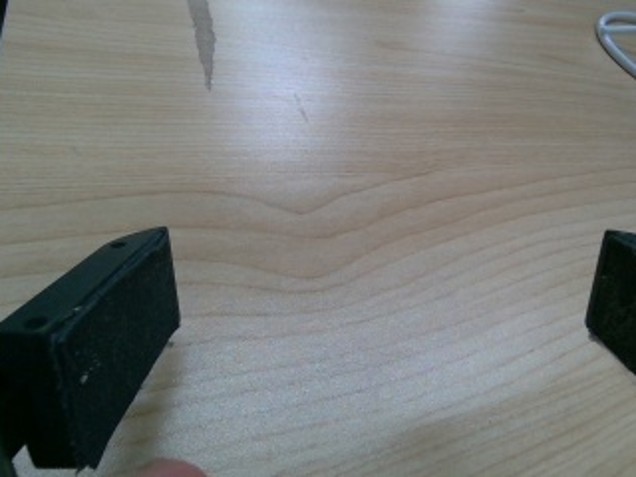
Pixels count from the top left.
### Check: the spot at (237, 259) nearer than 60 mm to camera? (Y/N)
N

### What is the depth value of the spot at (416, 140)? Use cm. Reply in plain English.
The estimated depth of the spot at (416, 140) from the camera is 17.8 cm.

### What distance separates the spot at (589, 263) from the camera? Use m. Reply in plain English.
In this image, the depth of the spot at (589, 263) is roughly 0.156 m.

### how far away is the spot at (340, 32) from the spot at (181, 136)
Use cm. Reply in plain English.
The vector from the spot at (181, 136) to the spot at (340, 32) has a length of 11.4 cm.

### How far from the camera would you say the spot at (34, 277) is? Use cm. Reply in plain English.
Looking through the camera, the spot at (34, 277) is about 11.0 cm away.

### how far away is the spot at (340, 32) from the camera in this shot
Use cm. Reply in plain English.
The spot at (340, 32) sits 21.9 cm from the camera.

